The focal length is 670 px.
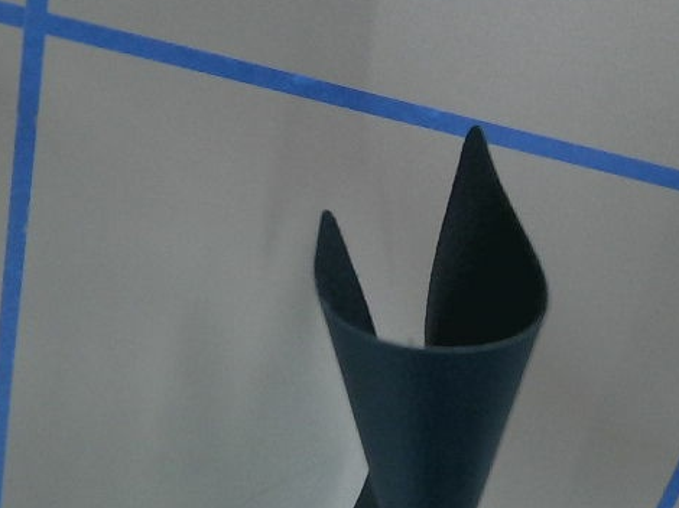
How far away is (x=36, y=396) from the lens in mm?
378

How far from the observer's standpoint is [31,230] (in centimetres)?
34.7

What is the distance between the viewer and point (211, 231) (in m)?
0.34

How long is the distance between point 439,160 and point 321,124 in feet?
0.20

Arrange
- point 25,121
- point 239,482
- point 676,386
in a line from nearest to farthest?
point 25,121, point 676,386, point 239,482

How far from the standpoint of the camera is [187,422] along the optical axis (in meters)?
0.38

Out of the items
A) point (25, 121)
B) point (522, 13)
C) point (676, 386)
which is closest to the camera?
point (522, 13)

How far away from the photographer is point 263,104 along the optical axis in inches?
12.76

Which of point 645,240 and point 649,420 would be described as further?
point 649,420

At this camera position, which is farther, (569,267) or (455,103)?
(569,267)

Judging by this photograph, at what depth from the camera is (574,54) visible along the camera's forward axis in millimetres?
313

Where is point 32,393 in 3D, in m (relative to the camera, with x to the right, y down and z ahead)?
(-0.172, 0.078, 0.378)

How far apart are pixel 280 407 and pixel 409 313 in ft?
0.30

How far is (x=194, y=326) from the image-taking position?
362mm

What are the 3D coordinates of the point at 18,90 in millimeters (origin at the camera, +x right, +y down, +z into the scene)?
(-154, -78, 325)

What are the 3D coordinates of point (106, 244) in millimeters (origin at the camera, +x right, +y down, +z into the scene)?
(-120, -5, 349)

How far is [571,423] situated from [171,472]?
235mm

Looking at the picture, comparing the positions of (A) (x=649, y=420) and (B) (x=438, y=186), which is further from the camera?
(A) (x=649, y=420)

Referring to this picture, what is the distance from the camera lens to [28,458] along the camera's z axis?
39.2 centimetres

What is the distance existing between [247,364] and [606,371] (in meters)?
0.20

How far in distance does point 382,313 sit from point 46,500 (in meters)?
0.23

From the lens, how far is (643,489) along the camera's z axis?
39.1 cm

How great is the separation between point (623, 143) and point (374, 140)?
0.12m
